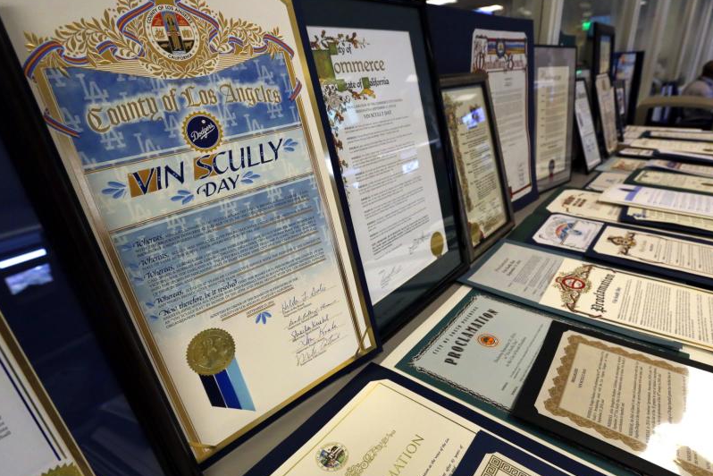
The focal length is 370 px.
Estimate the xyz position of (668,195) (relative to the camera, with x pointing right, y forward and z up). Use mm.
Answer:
(945, 1097, 128)

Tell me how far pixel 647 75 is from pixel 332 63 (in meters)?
3.87

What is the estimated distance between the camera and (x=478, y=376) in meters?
0.53

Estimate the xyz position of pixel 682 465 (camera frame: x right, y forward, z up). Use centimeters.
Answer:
(35, 39, -25)

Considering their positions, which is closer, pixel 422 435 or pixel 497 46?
pixel 422 435

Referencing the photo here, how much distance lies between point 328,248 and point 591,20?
2.39 m

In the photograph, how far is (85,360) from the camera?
12.7 inches

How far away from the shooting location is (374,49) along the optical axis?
601 mm

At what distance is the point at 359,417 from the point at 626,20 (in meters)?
2.85

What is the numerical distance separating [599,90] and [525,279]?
1.34 m

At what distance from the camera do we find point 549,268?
0.79m

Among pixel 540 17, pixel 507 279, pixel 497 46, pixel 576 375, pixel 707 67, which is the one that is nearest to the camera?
pixel 576 375

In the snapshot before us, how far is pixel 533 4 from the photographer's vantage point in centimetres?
143

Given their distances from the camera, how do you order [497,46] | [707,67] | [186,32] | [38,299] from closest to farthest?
[38,299], [186,32], [497,46], [707,67]

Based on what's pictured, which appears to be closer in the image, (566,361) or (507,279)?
(566,361)

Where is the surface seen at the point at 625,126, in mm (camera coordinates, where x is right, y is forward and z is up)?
(1705, 2310, 701)

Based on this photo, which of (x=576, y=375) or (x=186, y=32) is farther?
(x=576, y=375)

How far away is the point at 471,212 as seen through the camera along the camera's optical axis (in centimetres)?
82

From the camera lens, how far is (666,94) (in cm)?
319

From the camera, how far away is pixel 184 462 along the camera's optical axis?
1.24 feet

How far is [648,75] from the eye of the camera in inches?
126

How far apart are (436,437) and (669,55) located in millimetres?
5751

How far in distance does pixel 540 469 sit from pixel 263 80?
543 mm
